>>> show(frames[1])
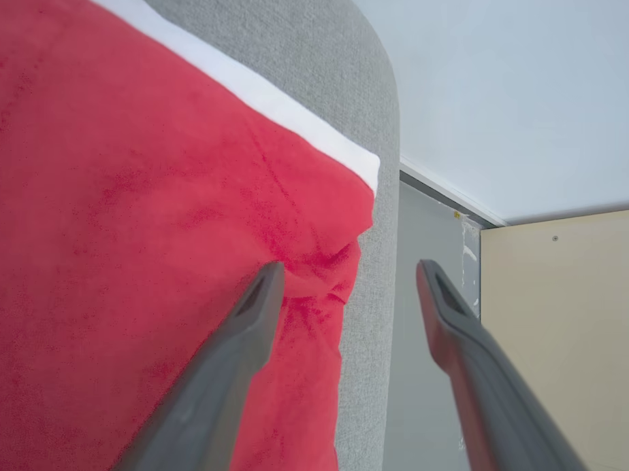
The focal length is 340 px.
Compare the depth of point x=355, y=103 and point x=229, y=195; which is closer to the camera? point x=229, y=195
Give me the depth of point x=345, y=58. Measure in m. 0.235 m
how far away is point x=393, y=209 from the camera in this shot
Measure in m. 0.250 m
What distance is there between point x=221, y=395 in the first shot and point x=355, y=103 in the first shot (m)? 0.212 m
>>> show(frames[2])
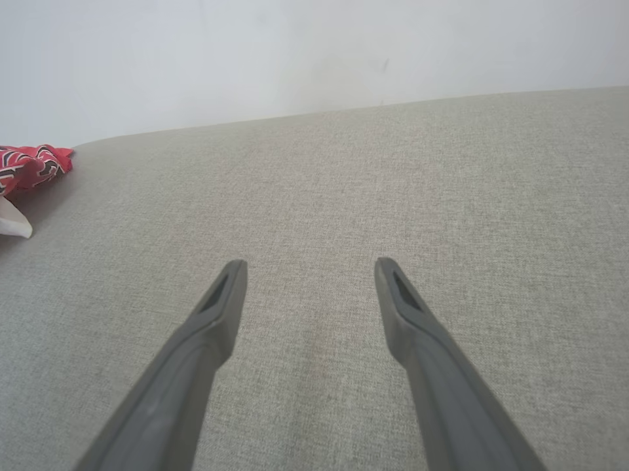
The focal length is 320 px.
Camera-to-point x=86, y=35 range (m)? 0.597 m
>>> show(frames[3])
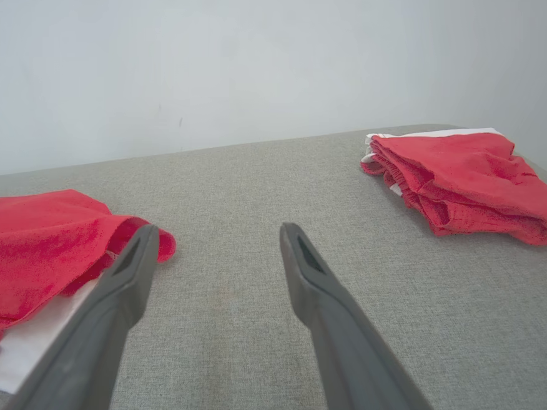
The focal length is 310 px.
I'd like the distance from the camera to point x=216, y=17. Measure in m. 0.516 m
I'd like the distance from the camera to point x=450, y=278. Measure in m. 0.242 m
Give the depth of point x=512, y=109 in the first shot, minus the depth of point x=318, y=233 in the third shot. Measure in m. 0.204 m
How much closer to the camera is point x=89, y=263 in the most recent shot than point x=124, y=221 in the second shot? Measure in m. 0.090 m
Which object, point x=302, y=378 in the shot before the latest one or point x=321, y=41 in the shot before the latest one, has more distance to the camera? point x=321, y=41 in the shot before the latest one
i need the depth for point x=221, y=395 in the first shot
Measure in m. 0.066 m
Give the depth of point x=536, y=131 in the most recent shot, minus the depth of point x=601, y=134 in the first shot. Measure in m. 0.179 m
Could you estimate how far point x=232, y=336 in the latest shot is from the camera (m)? 0.203 m
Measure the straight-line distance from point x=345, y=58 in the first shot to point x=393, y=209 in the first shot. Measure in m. 0.109 m
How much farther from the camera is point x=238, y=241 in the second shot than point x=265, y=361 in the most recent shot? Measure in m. 0.041 m
